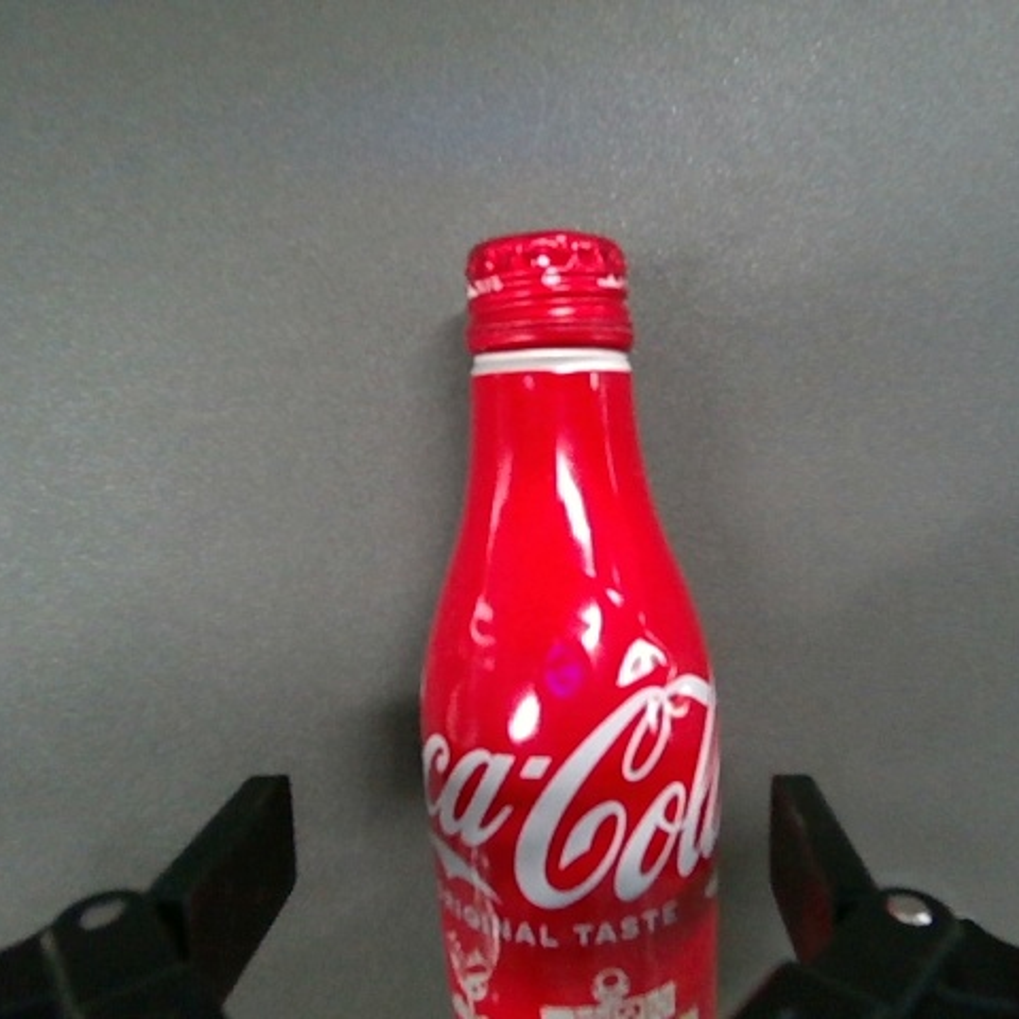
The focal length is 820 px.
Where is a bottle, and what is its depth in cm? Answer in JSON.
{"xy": [570, 701], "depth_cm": 12.5}
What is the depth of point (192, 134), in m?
0.156
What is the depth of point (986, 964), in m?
0.093
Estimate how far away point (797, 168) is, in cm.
16.8
